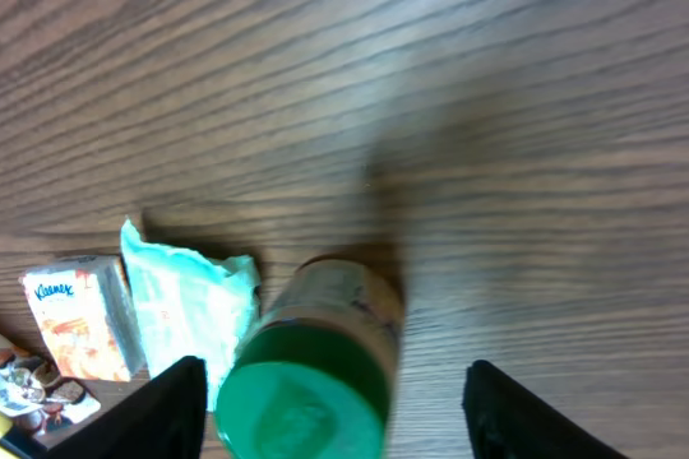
The green-lidded jar at (x=305, y=394) is on the left or the right of the end effector?
Answer: Should be left.
Would the gripper still be short of the green-lidded jar at (x=305, y=394) after advancing 0.6 inches in the direction it points?
Answer: Yes.
How far does the hand need to go straight ahead to be even with the green packet at (x=194, y=291), in inches?
Answer: Approximately 4.0 inches.
